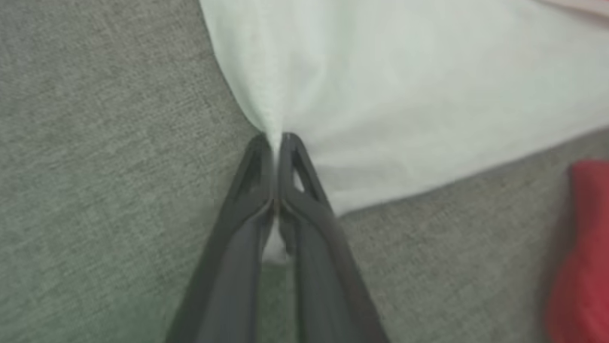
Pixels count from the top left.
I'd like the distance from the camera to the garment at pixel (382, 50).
The garment at pixel (382, 50) sits about 10.3 centimeters away.
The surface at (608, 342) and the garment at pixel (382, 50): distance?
Estimated: 8.7 centimeters.
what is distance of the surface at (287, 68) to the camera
9.8 centimeters, roughly.
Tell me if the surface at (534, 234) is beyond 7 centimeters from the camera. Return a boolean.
true
